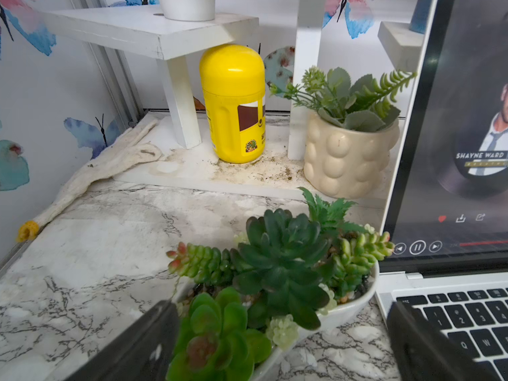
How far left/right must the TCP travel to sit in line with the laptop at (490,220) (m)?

right: 0.179

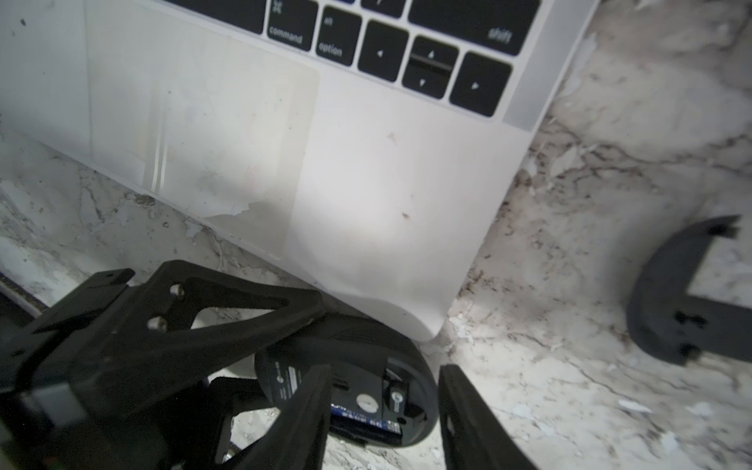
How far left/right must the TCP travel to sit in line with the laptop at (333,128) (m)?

left: 0.025

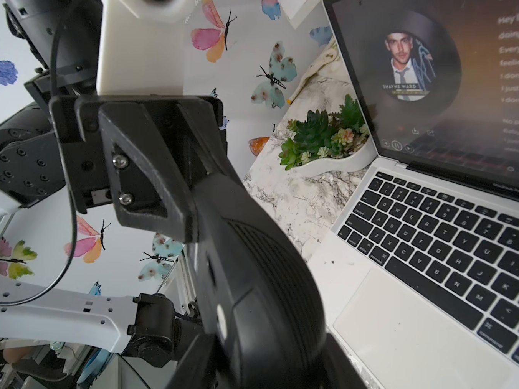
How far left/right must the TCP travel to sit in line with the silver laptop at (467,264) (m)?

right: 0.190

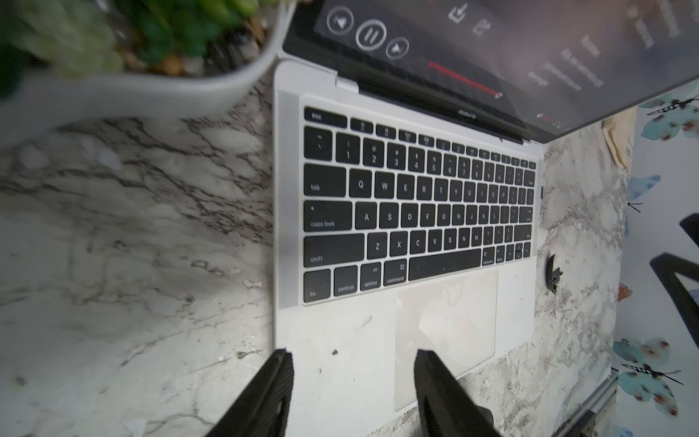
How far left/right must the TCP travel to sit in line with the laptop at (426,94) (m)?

right: 0.050

